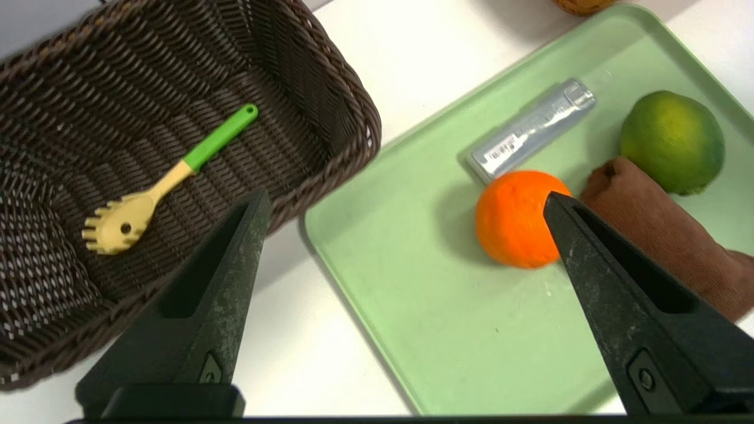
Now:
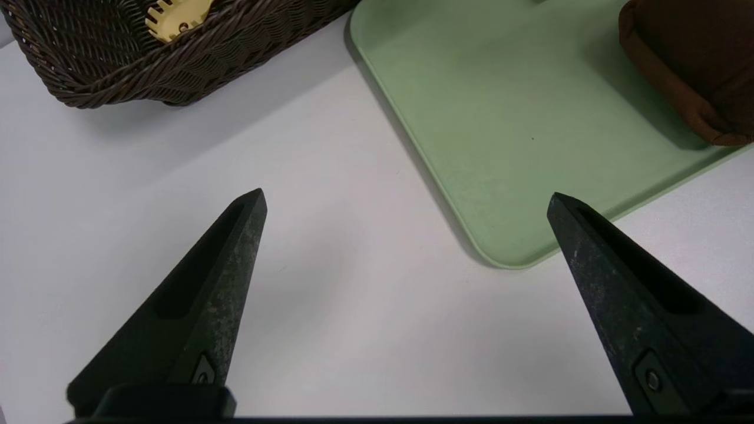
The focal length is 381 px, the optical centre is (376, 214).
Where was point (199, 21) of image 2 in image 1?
[143, 227]
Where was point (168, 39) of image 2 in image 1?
[110, 250]
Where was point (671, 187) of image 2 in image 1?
hidden
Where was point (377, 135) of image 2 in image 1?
[340, 334]
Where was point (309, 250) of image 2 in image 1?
out of view
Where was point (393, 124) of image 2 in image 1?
[356, 321]
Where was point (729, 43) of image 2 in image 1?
[665, 263]
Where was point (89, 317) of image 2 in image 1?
out of view
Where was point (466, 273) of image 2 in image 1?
out of view
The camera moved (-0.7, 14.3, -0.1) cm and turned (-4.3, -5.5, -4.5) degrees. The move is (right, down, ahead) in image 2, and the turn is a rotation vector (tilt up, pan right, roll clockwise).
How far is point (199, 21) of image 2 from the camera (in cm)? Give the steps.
Match in image 1: (143, 227)
Lens distortion: small
Without the rotation = (143, 227) rotated by (4.3, 5.5, 4.5) degrees = (191, 182)
Parallax in y = 182 - 21 = 161 px
Pixels from centre = 182 - 214 = -32 px
Depth = (focal length * move down - pixels from centre * move ahead) / parallax = (381 * 14.3 - (-32) * (-0.1)) / 161 = (5448.3 - 3.2) / 161 = 5445.1 / 161 = 33.8 cm
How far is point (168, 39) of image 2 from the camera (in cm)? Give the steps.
Match in image 1: (110, 250)
Lens distortion: small
Without the rotation = (110, 250) rotated by (4.3, 5.5, 4.5) degrees = (161, 202)
Parallax in y = 202 - 39 = 163 px
Pixels from centre = 202 - 214 = -12 px
Depth = (focal length * move down - pixels from centre * move ahead) / parallax = (381 * 14.3 - (-12) * (-0.1)) / 163 = (5448.3 - 1.2) / 163 = 5447.1 / 163 = 33.4 cm
